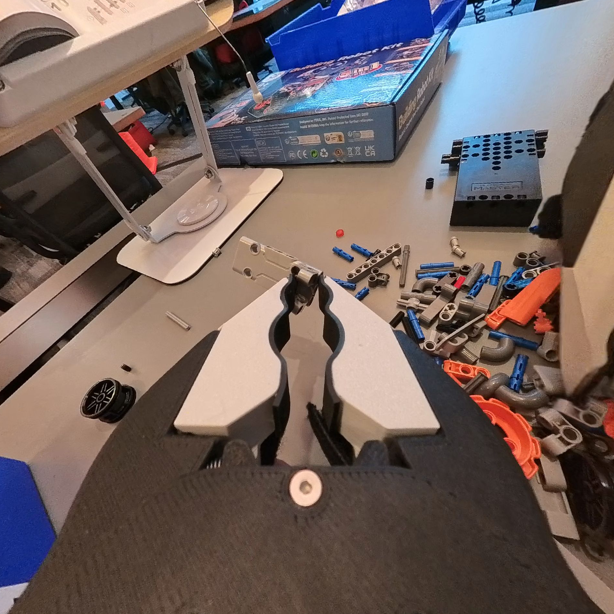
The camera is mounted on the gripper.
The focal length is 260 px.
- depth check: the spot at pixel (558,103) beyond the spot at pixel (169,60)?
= yes
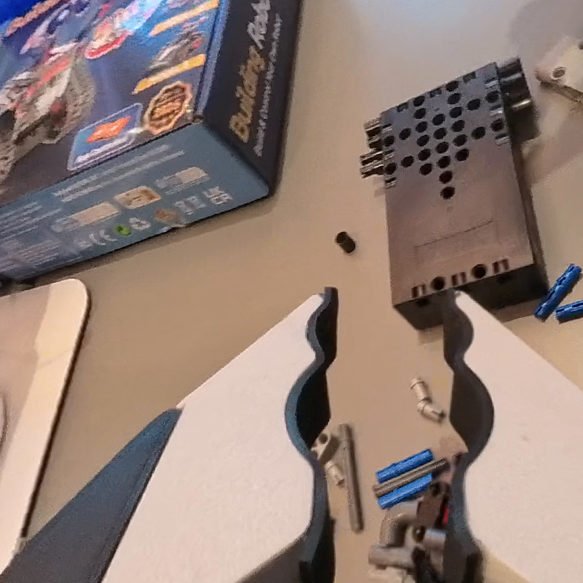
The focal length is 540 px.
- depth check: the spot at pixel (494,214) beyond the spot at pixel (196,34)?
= no
